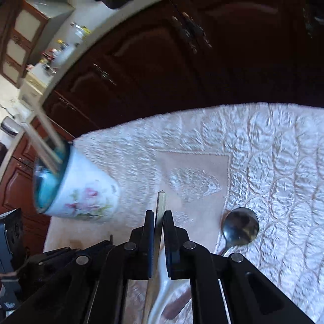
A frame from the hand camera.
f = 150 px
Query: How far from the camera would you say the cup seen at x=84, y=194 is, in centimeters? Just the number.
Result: 18.4
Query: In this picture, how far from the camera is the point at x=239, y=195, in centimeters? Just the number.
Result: 14.7
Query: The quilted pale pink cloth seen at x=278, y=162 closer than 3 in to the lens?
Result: no
